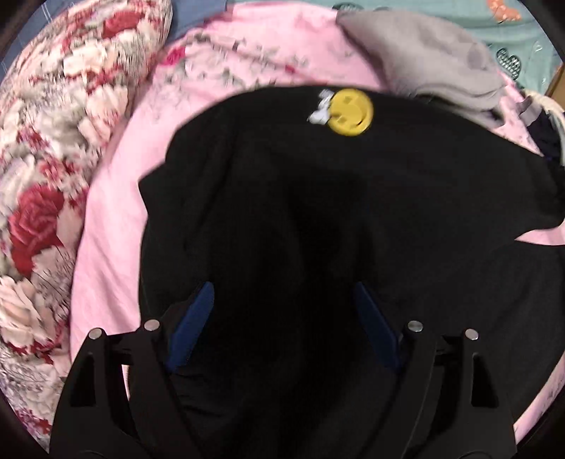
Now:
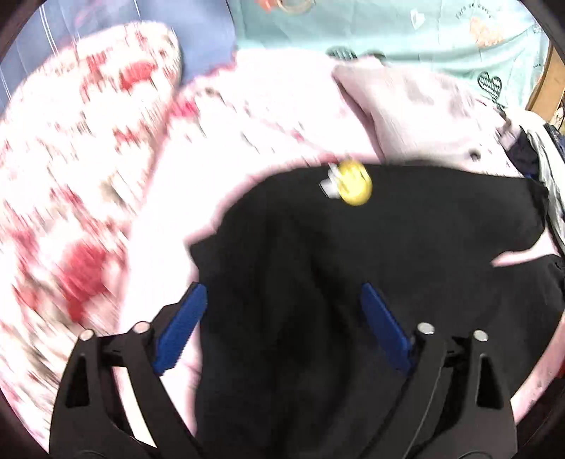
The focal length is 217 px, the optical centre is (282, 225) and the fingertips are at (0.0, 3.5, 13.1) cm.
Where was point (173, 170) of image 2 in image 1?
[149, 112]
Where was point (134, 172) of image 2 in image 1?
[103, 111]
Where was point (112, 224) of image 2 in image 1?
[72, 168]
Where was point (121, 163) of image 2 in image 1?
[90, 103]
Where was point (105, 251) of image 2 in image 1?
[60, 196]
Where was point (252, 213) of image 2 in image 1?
[216, 137]
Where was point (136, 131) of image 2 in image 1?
[109, 69]
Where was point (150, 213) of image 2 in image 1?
[118, 158]
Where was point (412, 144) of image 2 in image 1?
[425, 83]
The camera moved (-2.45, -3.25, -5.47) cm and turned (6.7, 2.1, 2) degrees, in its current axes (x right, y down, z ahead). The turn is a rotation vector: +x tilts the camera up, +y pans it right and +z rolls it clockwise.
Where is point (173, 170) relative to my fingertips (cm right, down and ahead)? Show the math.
Match in image 1: (149, 112)
Lens distortion: too large to triangulate
Estimated depth: about 26.5 cm
Right of the camera: about -15.0 cm
Down from the camera: about -7.5 cm
From the fingertips = (right, down, depth) - fingertips = (-15.0, -7.5, 26.5) - (0.0, 3.5, 13.1) = (-15.0, -11.0, 13.4) cm
Between the fingers? no
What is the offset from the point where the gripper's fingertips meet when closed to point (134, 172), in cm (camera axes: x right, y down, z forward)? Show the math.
Match in image 1: (103, 111)
Lens distortion: too large to triangulate
Estimated depth: about 20.8 cm
Right of the camera: about -17.6 cm
Down from the camera: about -6.2 cm
From the fingertips = (right, down, depth) - fingertips = (-17.6, -6.2, 20.8) - (0.0, 3.5, 13.1) = (-17.6, -9.7, 7.7) cm
Between the fingers? no
